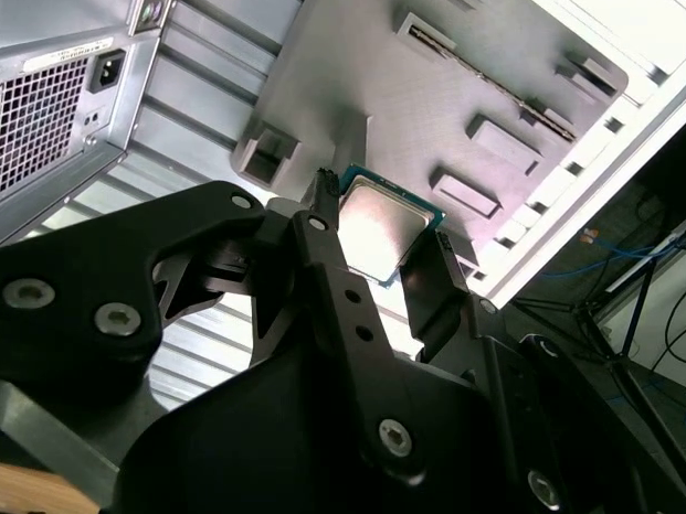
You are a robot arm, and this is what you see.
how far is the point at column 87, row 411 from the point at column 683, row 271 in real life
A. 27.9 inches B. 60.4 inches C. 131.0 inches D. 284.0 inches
B. 60.4 inches
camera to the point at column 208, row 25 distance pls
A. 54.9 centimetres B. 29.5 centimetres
B. 29.5 centimetres
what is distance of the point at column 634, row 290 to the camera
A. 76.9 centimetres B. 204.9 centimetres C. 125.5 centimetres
C. 125.5 centimetres
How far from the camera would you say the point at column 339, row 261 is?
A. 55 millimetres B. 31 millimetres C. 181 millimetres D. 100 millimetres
D. 100 millimetres
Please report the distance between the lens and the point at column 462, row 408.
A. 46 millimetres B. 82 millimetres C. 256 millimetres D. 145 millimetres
B. 82 millimetres
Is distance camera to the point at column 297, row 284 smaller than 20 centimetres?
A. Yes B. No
A. Yes
